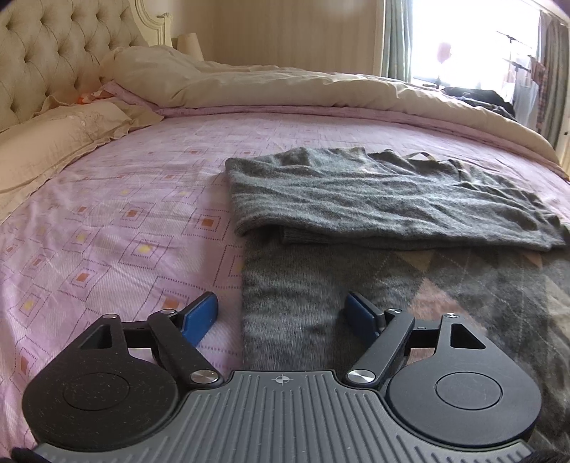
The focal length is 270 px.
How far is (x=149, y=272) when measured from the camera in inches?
6.29

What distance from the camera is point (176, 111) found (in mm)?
621

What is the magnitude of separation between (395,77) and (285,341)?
2.465 metres

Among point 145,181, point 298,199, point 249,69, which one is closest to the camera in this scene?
point 298,199

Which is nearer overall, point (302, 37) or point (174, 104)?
point (174, 104)

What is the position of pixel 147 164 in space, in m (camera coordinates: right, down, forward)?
(-0.184, -0.100, 0.322)

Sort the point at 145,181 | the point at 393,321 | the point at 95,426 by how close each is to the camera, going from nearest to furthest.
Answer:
1. the point at 95,426
2. the point at 393,321
3. the point at 145,181

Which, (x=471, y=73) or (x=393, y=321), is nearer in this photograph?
(x=393, y=321)

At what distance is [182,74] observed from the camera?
64.5 centimetres

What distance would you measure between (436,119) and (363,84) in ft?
0.749

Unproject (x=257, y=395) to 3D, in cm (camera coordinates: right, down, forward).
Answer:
(-0.6, 3.7, 5.5)

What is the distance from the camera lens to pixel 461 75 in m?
1.663

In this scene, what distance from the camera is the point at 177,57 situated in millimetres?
764

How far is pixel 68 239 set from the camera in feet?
0.615

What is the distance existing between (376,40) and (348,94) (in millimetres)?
1525

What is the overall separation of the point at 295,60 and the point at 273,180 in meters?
2.088

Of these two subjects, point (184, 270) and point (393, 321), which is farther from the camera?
point (184, 270)

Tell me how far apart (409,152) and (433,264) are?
28.2cm

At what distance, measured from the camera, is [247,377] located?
61 millimetres

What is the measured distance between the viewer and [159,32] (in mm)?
1064

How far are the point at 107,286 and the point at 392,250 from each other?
198mm

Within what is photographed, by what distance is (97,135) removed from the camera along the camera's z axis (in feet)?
1.552

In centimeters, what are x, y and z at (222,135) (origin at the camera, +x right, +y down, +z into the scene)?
(-10.1, -17.4, 42.4)
